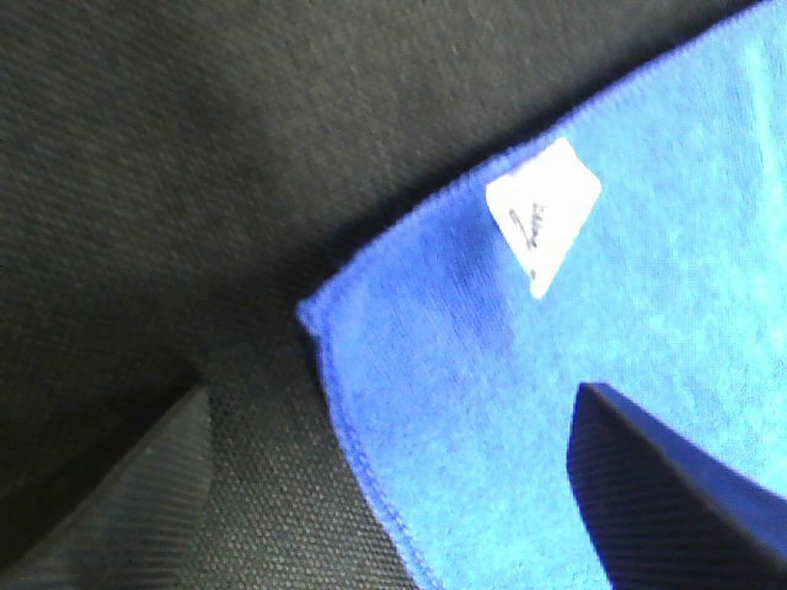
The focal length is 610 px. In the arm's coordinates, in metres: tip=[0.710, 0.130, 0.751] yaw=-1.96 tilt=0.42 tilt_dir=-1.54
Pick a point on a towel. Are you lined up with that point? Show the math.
Towel: at (590, 309)
Going straight down, the gripper lands at: (361, 396)
Gap right in the picture: about 0.064 m
Gap up in the picture: about 0.014 m
Picture right, in the arm's axes = (cos(yaw), sin(yaw)) = (cos(-1.96), sin(-1.96)) = (-0.379, -0.925)
Picture up, in the arm's axes = (-sin(yaw), cos(yaw)) = (0.925, -0.379)
Move = gap right * picture right + gap up * picture up = 0.064 * (-0.379, -0.925) + 0.014 * (0.925, -0.379) = (-0.011, -0.065) m
New position = tip + move = (0.710, 0.130) + (-0.011, -0.065) = (0.699, 0.065) m
Length of the move = sqrt((-0.011)^2 + (-0.065)^2) = 0.066 m
Lined up (within 0.02 m)? 0.066 >= 0.02, so no
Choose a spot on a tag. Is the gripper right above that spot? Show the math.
Tag: at (541, 215)
Going straight down, the gripper lands at: (361, 396)
Gap right in the picture: about 0.047 m
Gap up in the picture: about 0.039 m
Picture right, in the arm's axes = (cos(yaw), sin(yaw)) = (cos(-1.96), sin(-1.96)) = (-0.379, -0.925)
Picture up, in the arm's axes = (-sin(yaw), cos(yaw)) = (0.925, -0.379)
Move = gap right * picture right + gap up * picture up = 0.047 * (-0.379, -0.925) + 0.039 * (0.925, -0.379) = (0.018, -0.058) m
New position = tip + move = (0.710, 0.130) + (0.018, -0.058) = (0.728, 0.072) m
Length of the move = sqrt(0.018^2 + (-0.058)^2) = 0.061 m
Lined up (within 0.02 m)? 0.061 >= 0.02, so no
